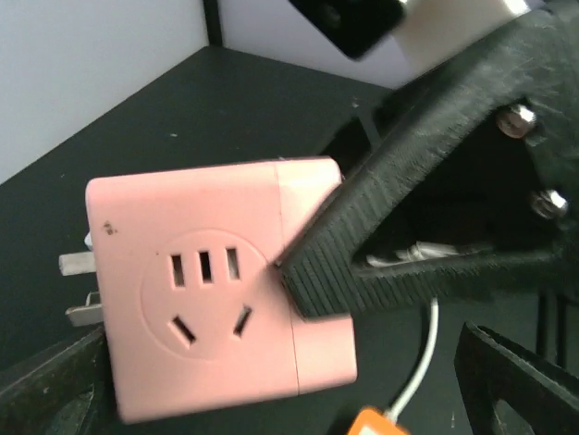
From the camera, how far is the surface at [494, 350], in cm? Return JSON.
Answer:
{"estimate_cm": 7.8}
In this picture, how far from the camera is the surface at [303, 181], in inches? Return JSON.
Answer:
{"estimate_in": 3.3}
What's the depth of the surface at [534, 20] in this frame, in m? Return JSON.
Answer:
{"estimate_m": 0.071}
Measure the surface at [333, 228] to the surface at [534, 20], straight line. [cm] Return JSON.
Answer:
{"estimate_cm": 5.7}
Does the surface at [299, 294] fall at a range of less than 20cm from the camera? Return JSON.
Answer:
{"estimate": true}
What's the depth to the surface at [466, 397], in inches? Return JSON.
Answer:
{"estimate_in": 3.5}
